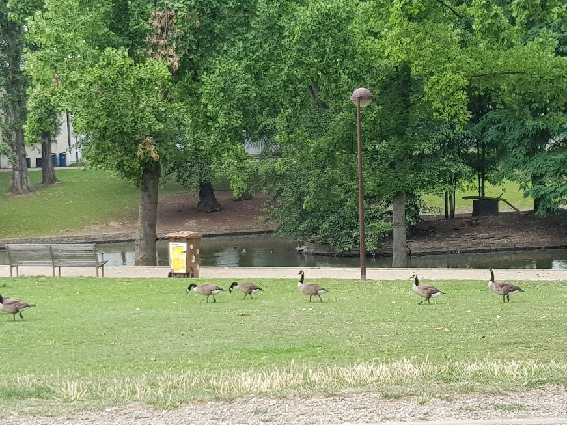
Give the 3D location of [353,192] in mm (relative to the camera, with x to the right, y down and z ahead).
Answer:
(2956, -829, 32604)

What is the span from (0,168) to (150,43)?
181ft

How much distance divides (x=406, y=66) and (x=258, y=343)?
19972 millimetres

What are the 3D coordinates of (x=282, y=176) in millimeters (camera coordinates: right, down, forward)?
(-36, -1943, 40878)

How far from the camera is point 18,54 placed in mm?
56870

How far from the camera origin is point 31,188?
204ft

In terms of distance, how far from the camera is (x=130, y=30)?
29.2m

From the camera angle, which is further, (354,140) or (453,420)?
(354,140)

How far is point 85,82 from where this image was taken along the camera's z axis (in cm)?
2630

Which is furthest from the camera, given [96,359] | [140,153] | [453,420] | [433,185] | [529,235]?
[529,235]

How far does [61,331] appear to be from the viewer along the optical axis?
14.1 meters

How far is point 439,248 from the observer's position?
41.3 meters

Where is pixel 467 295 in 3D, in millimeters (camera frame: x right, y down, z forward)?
(4345, 1950, 18153)

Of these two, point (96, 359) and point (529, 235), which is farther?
point (529, 235)

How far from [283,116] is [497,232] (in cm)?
1898

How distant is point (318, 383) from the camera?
8803mm

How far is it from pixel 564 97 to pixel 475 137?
14.1m

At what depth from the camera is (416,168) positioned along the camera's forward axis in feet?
104

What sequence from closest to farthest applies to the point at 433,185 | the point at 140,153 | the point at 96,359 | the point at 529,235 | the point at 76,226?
the point at 96,359, the point at 140,153, the point at 433,185, the point at 529,235, the point at 76,226

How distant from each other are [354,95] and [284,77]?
734 centimetres

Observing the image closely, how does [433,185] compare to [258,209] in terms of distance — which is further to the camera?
[258,209]

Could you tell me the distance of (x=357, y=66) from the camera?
29.6 m

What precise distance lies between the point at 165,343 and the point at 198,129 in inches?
723
